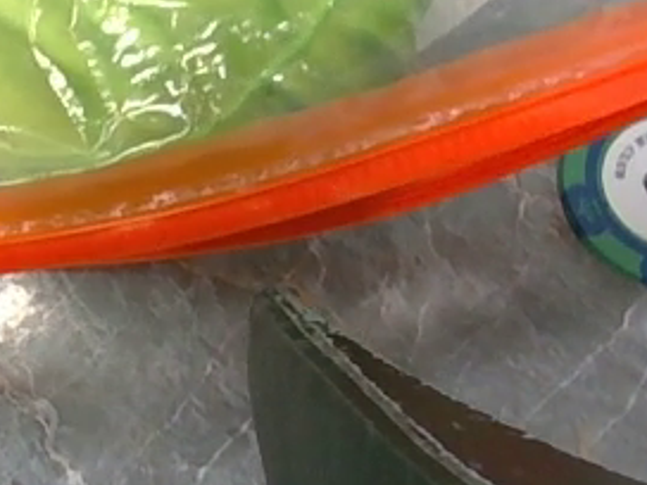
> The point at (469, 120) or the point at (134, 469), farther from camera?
The point at (134, 469), I'd say.
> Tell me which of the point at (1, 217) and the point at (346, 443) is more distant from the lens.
The point at (1, 217) is deeper.
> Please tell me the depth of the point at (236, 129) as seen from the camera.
I'd estimate 14.6 cm.
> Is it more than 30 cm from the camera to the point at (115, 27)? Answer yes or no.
no
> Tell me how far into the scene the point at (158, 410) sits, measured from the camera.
18.9 cm, roughly.
